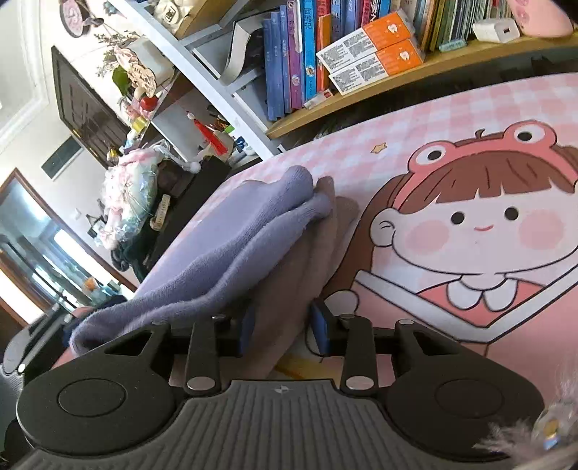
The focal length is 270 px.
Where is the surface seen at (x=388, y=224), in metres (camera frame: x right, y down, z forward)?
(0.078, -0.012, 0.183)

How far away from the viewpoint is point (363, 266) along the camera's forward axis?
0.568ft

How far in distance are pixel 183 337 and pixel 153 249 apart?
0.603 m

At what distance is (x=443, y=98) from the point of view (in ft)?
0.817

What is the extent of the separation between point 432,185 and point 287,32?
1.283 ft

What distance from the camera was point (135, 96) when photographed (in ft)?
2.168

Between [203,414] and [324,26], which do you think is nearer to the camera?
[203,414]

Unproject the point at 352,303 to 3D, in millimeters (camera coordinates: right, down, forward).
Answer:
(44, 38, 157)

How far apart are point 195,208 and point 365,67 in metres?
0.506

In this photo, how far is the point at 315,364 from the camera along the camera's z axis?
0.458ft

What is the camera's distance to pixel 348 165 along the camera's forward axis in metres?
0.290

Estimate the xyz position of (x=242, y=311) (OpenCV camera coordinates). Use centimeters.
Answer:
(-1.6, 3.0, 11.4)

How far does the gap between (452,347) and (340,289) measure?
0.354ft

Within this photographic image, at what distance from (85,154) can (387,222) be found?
115.12 inches

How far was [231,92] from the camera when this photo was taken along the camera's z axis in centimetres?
47.2

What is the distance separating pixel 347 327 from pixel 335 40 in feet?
1.446

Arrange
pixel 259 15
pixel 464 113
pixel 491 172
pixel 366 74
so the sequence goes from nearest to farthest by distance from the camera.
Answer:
pixel 491 172 → pixel 464 113 → pixel 366 74 → pixel 259 15

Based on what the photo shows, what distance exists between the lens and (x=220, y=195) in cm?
59.6

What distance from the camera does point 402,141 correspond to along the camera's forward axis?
9.72 inches

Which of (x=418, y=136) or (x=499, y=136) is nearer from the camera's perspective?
(x=499, y=136)

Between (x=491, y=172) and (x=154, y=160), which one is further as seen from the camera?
(x=154, y=160)

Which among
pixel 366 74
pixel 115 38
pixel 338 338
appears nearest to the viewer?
pixel 338 338

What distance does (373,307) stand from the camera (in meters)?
0.145
